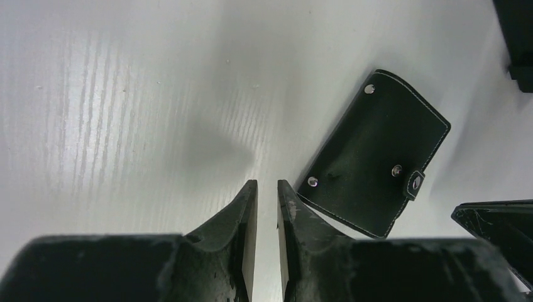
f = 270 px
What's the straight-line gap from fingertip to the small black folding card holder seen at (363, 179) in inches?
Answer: 3.2 inches
